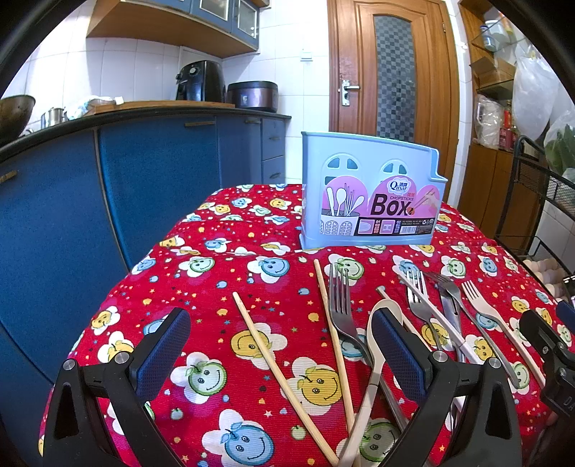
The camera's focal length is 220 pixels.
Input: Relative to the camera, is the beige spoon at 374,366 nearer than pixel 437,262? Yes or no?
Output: yes
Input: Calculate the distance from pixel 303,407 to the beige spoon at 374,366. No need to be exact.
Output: 5 cm
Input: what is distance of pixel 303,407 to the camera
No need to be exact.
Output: 10 cm
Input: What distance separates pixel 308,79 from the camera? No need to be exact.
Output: 113 cm
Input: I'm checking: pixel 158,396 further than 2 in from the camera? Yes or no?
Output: yes
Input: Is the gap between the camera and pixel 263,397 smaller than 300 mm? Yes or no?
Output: yes
